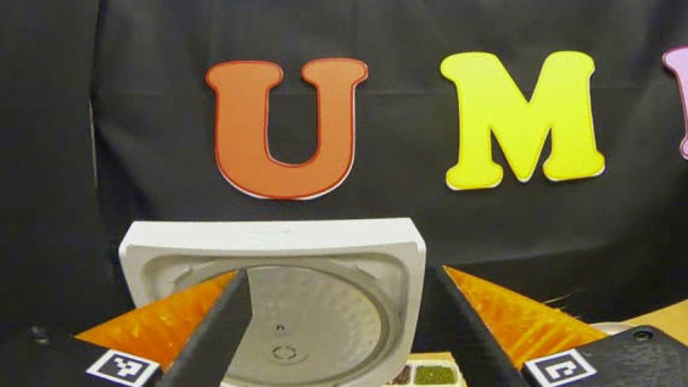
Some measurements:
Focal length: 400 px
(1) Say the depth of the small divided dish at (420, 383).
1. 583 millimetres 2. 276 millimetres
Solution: 1
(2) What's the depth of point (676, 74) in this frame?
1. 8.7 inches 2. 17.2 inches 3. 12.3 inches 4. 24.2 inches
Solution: 4
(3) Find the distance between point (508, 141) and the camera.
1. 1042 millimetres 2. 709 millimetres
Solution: 2
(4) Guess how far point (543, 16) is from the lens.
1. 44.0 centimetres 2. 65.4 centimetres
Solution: 2
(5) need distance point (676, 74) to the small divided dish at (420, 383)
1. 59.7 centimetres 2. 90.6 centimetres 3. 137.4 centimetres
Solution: 2
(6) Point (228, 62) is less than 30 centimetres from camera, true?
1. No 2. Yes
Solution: 1
